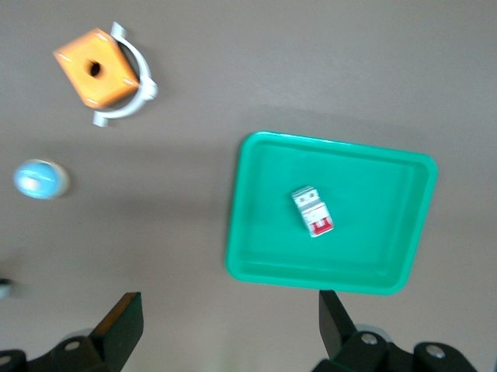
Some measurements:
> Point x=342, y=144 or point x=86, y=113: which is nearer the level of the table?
point x=86, y=113
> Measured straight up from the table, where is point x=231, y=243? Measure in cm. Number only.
2.3
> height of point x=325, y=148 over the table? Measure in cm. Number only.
2.2
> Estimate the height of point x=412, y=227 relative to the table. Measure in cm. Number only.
2.3
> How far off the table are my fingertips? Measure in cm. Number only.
35.4
